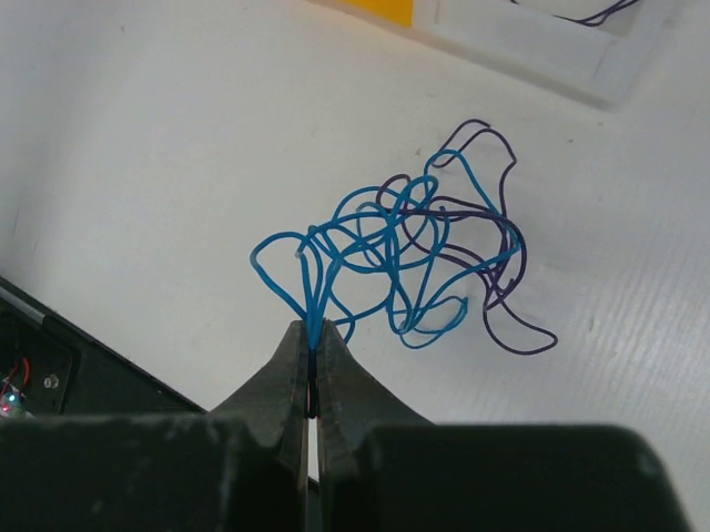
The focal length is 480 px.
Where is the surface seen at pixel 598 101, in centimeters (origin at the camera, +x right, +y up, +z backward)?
(13.3, 9.1, -27.4)

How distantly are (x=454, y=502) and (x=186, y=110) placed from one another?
1.342ft

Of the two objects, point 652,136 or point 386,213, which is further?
point 386,213

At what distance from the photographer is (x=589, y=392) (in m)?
0.274

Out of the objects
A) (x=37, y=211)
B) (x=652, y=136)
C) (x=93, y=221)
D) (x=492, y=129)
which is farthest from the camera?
(x=37, y=211)

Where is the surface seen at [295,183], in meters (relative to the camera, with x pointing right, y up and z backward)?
(-0.045, 0.061, -0.345)

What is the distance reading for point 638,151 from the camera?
10.52 inches

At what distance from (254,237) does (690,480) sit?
0.977 ft

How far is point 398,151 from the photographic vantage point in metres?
0.317

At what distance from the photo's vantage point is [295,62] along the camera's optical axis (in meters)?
0.346

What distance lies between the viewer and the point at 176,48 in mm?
388

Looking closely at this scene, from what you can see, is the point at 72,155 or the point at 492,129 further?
the point at 72,155

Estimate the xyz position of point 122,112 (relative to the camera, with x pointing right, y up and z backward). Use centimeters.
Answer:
(-20.9, 13.8, -41.1)

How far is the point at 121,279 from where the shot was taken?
408 mm

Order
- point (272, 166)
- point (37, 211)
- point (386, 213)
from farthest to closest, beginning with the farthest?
point (37, 211), point (272, 166), point (386, 213)

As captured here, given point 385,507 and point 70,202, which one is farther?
point 70,202

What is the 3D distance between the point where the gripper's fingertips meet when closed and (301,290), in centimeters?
19.4

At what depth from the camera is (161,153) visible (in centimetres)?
39.4

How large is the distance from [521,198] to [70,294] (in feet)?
1.320

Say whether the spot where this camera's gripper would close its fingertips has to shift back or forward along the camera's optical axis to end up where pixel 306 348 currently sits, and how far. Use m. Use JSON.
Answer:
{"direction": "back", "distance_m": 0.034}

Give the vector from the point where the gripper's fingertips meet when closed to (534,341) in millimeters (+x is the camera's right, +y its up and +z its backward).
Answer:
(117, -27, -136)

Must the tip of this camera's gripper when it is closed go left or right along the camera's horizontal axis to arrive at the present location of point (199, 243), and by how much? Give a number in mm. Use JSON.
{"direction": "left", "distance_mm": 112}

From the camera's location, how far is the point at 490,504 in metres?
0.030

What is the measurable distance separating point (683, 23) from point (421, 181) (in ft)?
0.507

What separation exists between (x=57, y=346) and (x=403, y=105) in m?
0.381

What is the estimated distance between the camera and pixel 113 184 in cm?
41.5

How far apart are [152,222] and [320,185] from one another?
0.161 metres
